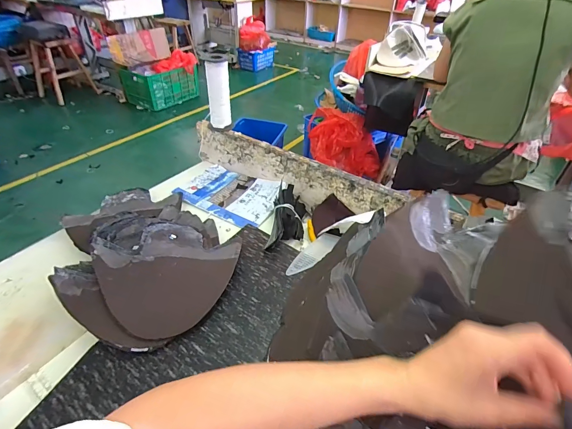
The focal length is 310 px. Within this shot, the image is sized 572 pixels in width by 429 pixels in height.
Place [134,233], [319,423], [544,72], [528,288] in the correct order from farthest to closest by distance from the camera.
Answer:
[544,72] → [134,233] → [528,288] → [319,423]

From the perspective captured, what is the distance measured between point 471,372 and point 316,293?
18.7 cm

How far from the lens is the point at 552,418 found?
0.771ft

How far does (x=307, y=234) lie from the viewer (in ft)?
1.859

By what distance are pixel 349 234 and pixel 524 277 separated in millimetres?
204

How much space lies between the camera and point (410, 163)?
111.2cm

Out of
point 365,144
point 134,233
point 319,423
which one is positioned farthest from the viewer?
point 365,144

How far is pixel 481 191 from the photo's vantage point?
109.2 cm

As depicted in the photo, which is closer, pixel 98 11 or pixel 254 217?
pixel 254 217

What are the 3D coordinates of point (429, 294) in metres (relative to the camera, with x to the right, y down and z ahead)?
(0.135, 0.075, 0.296)

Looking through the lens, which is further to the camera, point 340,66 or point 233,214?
point 340,66

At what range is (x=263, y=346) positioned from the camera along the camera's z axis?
1.271 feet

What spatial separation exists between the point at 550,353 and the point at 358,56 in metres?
1.786

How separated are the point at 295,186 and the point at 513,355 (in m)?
0.453

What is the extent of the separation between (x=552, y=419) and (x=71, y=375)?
456 millimetres

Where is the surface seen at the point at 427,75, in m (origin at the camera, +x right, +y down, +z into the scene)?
(0.574, -0.563, 1.268)

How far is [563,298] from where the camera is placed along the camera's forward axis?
332 mm

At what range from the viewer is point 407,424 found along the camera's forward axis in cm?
29.8

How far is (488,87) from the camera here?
2.973ft

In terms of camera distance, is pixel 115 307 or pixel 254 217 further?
pixel 254 217

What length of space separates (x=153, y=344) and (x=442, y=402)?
309mm

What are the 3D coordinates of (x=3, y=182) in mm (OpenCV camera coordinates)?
(-1580, -177, 1747)

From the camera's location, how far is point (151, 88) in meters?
2.430
